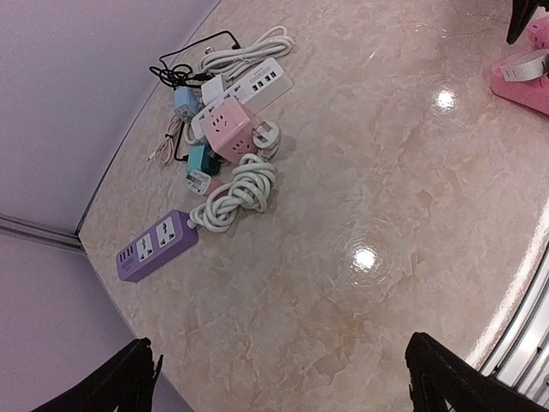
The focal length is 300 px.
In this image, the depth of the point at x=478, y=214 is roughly 25.5 cm.
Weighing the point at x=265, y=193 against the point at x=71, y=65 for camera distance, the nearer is the point at x=265, y=193.
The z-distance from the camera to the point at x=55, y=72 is 42.9 cm.
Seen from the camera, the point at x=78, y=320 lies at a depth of 41.6 cm.
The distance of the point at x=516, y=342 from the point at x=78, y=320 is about 60.7 cm.
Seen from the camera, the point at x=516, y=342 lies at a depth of 20.2 cm.
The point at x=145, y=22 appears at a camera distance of 51.3 cm.
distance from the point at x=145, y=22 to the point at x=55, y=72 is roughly 21.2 cm
